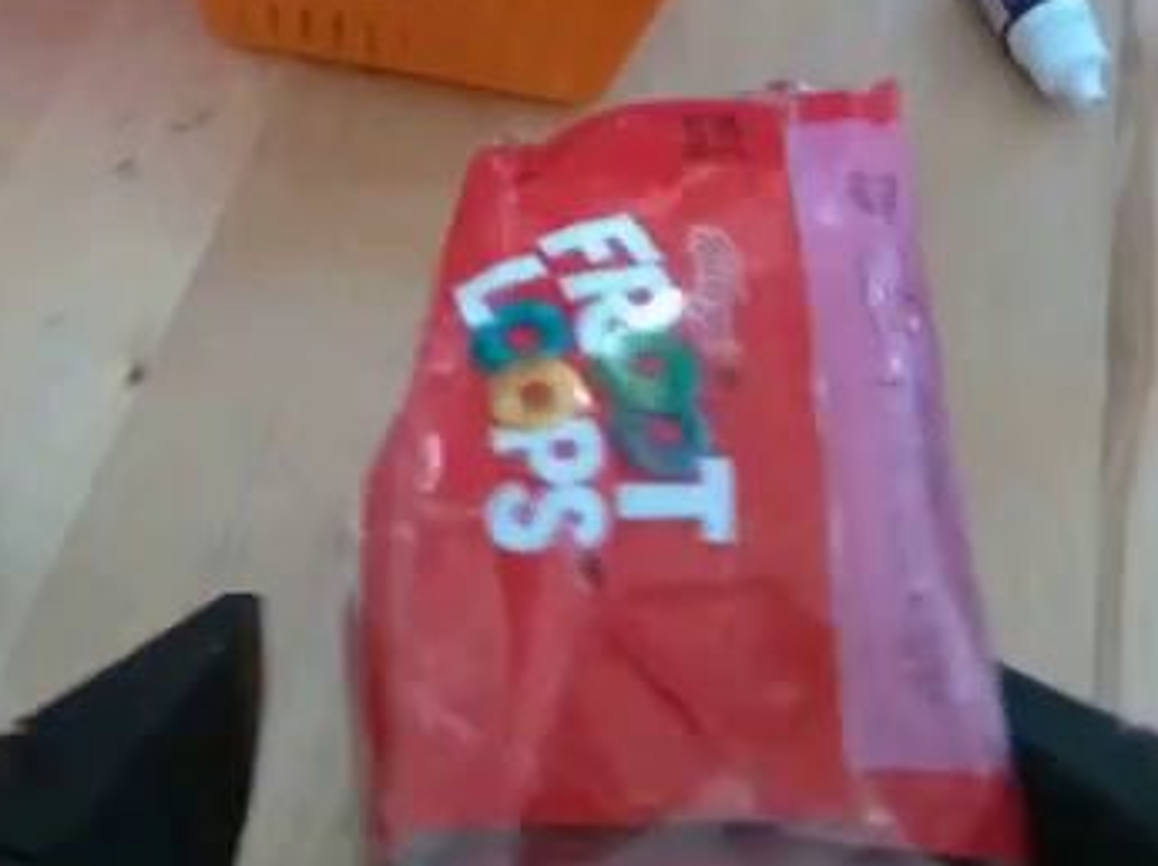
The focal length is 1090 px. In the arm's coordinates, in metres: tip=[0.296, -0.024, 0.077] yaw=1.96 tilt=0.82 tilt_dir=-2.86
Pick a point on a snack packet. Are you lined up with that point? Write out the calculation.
Snack packet: at (676, 693)
Spot straight below the gripper: (522, 626)
Gap right in the picture ≈ 0.002 m
Gap up in the picture ≈ -0.016 m
Picture right, in the arm's axes = (cos(yaw), sin(yaw)) = (cos(1.96), sin(1.96)) = (-0.379, 0.925)
Picture up, in the arm's axes = (-sin(yaw), cos(yaw)) = (-0.925, -0.379)
Move = gap right · picture right + gap up · picture up = 0.002 · (-0.379, 0.925) + (-0.016) · (-0.925, -0.379) = (0.014, 0.008) m
Target = tip + move = (0.296, -0.024) + (0.014, 0.008) = (0.310, -0.016) m
Length of the move = √(0.014² + 0.008²) = 0.016 m
Lined up (within 0.02 m)? 0.016 < 0.02, so yes
